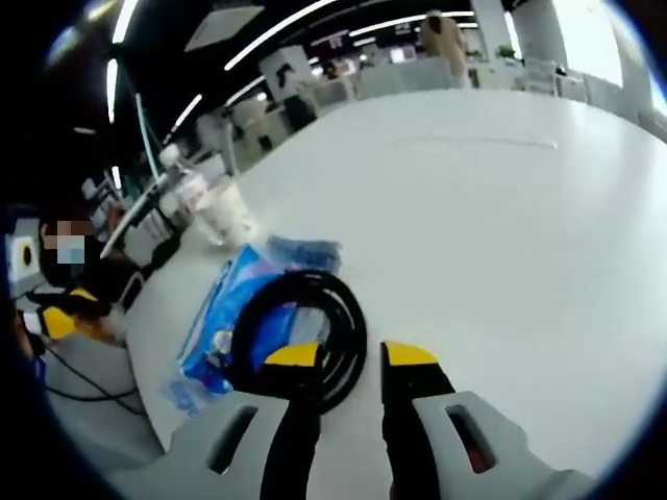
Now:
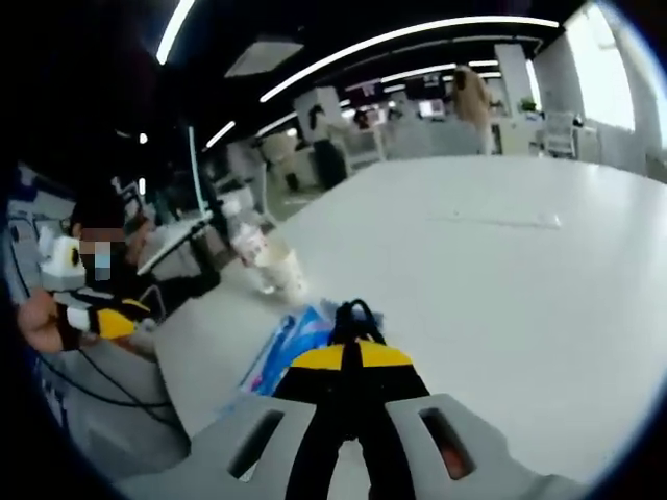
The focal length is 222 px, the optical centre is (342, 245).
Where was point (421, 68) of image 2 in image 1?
[392, 20]
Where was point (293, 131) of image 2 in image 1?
[263, 95]
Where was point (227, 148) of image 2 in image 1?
[197, 122]
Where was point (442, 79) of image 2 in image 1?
[414, 29]
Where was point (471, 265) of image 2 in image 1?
[456, 179]
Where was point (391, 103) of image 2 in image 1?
[362, 56]
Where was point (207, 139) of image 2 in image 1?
[176, 117]
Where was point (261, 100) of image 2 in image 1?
[225, 68]
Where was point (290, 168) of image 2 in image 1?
[262, 130]
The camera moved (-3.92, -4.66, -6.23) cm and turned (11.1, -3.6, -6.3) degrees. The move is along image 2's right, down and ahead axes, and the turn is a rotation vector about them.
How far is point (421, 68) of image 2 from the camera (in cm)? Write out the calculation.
Same point in image 1: (392, 20)
Lens distortion: too large to triangulate
Depth ≈ 263.4 cm
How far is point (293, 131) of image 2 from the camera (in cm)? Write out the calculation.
Same point in image 1: (263, 95)
Lens distortion: too large to triangulate
Depth ≈ 408.7 cm
